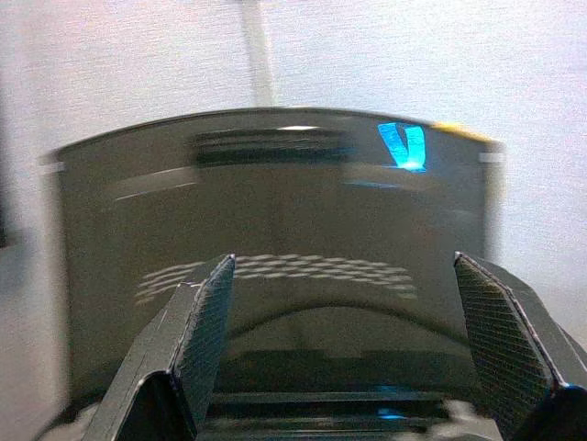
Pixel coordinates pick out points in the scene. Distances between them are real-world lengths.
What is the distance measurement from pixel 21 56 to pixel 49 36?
0.144 feet

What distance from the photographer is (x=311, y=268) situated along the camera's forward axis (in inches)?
14.82

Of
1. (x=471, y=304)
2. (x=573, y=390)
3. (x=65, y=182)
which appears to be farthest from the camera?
(x=65, y=182)

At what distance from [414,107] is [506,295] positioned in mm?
415

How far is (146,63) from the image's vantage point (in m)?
0.478

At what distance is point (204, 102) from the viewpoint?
472mm

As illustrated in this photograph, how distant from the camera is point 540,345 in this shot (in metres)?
0.072

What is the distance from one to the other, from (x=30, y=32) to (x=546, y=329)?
61.9cm

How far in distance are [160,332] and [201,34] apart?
47.4 centimetres

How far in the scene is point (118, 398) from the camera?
0.065 m

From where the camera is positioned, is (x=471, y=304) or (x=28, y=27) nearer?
(x=471, y=304)

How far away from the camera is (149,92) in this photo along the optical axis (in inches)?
18.85

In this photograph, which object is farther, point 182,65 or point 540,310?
point 182,65

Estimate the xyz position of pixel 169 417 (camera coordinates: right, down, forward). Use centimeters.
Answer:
(-2.5, 3.9, 7.4)

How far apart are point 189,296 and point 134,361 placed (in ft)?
0.060

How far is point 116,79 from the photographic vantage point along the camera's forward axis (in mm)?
482

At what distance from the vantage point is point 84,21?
0.478 metres

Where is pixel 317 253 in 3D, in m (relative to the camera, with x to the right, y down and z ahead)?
(0.022, 0.034, 0.377)

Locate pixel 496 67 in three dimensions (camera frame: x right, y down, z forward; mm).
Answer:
(245, -185, 452)

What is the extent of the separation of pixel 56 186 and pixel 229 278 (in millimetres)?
358

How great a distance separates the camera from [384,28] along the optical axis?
45.0 centimetres

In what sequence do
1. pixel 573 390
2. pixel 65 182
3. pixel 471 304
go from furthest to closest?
pixel 65 182 > pixel 471 304 > pixel 573 390

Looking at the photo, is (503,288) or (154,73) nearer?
(503,288)
